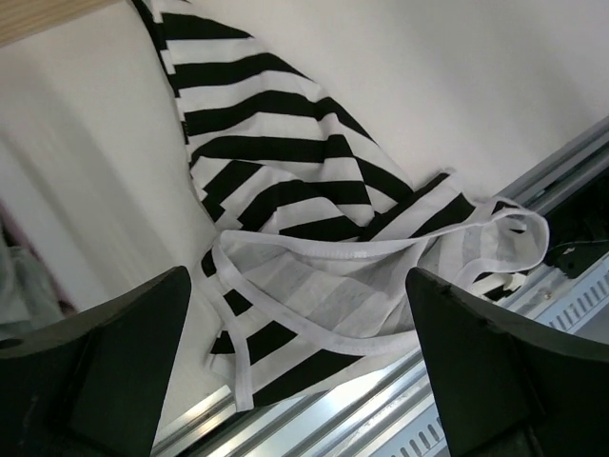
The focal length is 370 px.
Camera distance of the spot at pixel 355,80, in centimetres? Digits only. 35.7
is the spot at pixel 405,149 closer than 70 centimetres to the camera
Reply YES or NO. YES
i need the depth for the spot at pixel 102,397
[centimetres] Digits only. 8.6
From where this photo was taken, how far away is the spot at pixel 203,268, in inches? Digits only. 11.8
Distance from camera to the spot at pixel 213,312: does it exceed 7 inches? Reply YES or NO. YES
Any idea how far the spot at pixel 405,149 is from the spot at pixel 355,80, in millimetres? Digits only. 83
